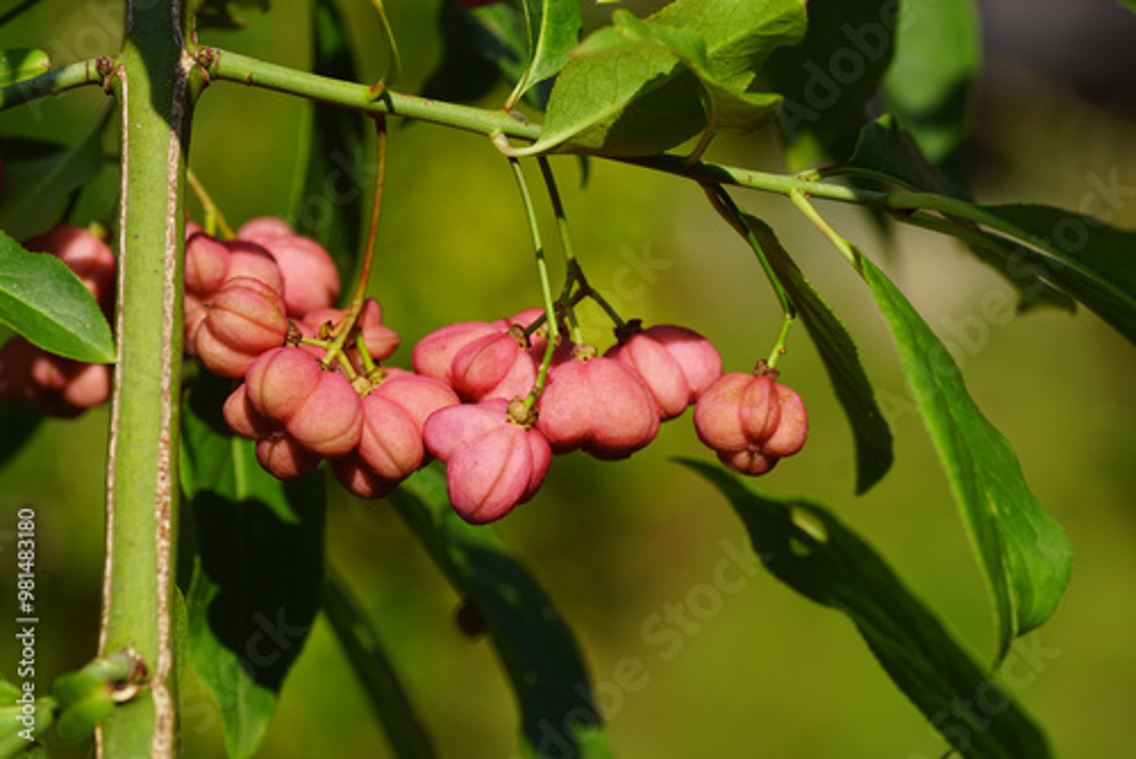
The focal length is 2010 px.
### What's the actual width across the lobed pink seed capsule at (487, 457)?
1.3 cm

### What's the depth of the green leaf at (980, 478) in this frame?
20.2 cm

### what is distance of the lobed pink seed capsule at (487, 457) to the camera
21.5 cm

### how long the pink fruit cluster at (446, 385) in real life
6.8 cm

